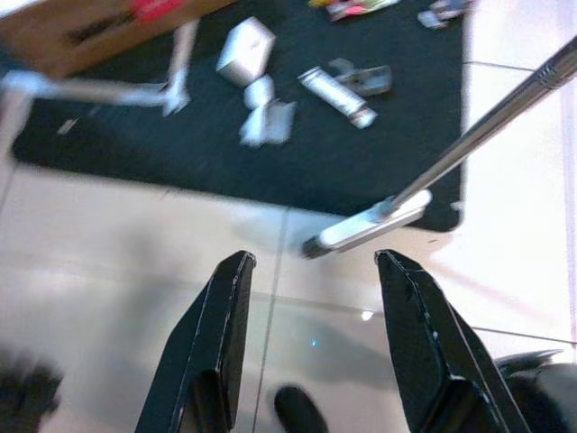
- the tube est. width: 1.9 inches.
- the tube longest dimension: 7.1 inches.
